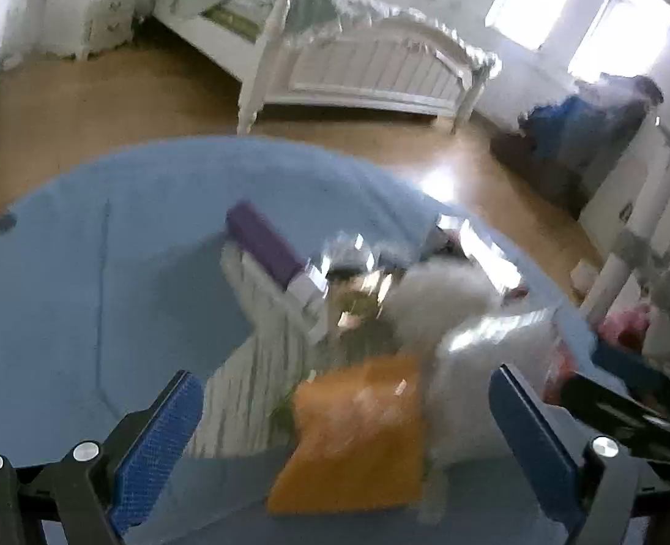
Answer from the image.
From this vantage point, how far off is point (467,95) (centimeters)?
251.0 centimeters.
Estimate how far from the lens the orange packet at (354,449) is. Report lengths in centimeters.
15.1 centimeters.
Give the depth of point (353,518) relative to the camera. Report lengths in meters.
0.159 meters.
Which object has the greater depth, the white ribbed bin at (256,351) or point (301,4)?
Point (301,4).
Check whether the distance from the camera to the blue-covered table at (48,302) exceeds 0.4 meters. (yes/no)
No.
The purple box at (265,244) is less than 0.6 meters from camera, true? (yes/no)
Yes.
